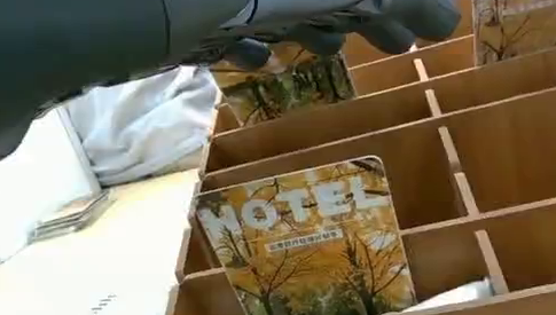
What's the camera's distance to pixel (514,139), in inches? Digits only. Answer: 7.3
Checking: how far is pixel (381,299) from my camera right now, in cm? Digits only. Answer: 15.4
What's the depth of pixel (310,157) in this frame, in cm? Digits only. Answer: 20.1
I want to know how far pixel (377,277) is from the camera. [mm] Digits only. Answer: 150
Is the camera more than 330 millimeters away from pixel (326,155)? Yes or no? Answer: no
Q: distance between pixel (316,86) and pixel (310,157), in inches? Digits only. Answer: 1.4
